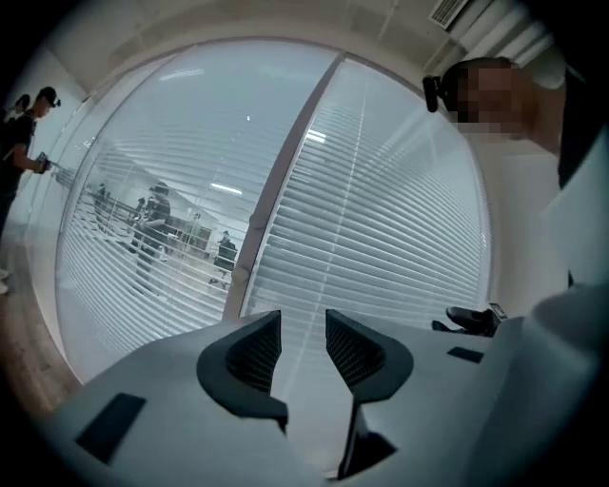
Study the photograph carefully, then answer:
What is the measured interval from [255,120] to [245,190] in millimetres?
228

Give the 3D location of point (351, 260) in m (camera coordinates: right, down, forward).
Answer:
(0.111, 0.039, 0.321)

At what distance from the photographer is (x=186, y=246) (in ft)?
0.87

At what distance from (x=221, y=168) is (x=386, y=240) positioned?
0.45m

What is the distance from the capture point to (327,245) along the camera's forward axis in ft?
1.03

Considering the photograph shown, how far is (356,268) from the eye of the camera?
321 mm

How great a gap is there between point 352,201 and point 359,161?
13.0 cm

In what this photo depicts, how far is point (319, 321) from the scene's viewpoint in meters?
0.29

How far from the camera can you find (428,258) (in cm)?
36.6

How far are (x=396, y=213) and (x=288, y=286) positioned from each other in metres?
0.34

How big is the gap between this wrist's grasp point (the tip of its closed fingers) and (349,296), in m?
0.23

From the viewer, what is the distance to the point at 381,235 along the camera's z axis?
34.1 centimetres

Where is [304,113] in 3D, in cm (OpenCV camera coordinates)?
(0.4, -35.1, 31.1)

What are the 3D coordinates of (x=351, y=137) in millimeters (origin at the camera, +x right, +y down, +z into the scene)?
(142, -314, 357)

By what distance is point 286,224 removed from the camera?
0.30 meters

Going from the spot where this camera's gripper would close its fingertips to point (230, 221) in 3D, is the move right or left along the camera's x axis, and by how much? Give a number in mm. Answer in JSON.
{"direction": "left", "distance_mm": 167}

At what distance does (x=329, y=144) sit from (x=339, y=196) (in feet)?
0.51

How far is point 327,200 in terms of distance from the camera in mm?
324

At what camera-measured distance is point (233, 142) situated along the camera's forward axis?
30.7 centimetres

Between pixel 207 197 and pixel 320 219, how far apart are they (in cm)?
26.5

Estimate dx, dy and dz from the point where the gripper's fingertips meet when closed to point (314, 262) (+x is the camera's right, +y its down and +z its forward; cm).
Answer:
(1.6, -1.3, 19.6)

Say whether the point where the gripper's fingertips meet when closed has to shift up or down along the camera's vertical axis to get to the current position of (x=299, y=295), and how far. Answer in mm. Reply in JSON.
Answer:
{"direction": "down", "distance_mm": 58}
